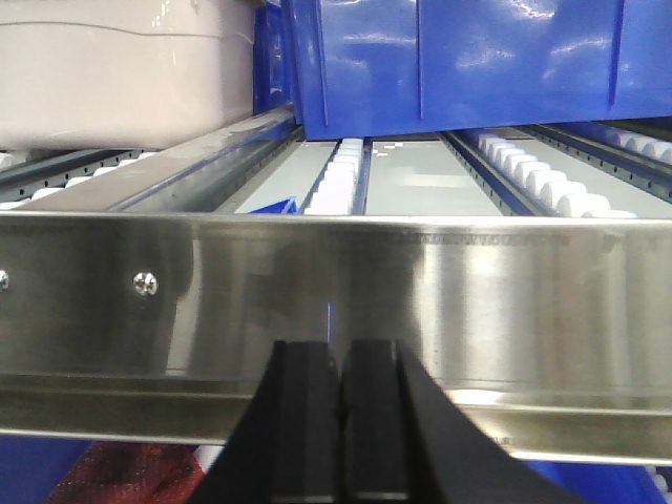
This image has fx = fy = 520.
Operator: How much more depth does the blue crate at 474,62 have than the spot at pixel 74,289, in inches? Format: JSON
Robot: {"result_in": 13.7}
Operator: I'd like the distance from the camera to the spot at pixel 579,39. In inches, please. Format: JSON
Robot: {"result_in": 20.4}
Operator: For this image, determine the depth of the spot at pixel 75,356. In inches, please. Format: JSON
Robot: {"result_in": 7.7}
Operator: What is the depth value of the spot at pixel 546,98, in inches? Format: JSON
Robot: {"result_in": 21.5}
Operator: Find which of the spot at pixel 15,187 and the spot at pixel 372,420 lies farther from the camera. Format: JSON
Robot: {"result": "spot at pixel 15,187"}
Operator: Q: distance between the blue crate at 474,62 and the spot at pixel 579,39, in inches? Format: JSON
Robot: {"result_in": 4.0}
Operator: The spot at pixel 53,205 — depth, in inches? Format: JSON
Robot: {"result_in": 8.2}
